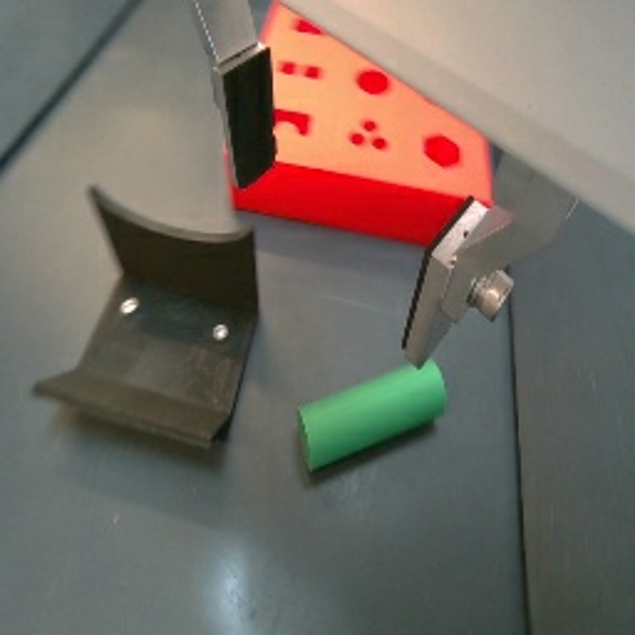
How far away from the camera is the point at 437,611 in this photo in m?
0.23

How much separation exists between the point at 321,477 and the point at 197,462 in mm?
85

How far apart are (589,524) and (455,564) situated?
0.258 ft

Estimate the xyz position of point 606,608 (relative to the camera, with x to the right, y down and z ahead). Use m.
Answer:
(0.158, 0.116, 0.205)

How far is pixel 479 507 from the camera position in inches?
10.27

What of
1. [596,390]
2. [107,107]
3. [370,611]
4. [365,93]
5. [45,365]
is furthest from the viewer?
[107,107]

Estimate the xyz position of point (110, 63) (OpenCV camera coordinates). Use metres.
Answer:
(-0.244, -0.233, 0.468)

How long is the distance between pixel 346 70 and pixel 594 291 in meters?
0.27

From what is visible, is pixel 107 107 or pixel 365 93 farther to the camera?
pixel 107 107

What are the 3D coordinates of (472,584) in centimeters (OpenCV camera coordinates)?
(10.2, 12.6, 24.0)

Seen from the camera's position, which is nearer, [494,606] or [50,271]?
[494,606]

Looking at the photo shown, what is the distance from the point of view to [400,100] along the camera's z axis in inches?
14.86

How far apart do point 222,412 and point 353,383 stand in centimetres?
9.9

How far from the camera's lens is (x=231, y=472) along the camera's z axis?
10.36 inches

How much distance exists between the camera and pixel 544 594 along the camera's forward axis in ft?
0.75

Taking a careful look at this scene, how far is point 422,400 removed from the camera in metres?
0.26

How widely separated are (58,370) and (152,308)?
0.07 m

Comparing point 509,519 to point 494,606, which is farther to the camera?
point 509,519

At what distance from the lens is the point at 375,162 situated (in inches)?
13.15

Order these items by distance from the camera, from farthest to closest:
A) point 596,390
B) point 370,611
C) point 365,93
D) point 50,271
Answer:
point 365,93 → point 50,271 → point 596,390 → point 370,611

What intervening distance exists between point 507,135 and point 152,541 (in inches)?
10.07

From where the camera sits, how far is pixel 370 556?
24.5cm

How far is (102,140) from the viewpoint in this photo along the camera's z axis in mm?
406
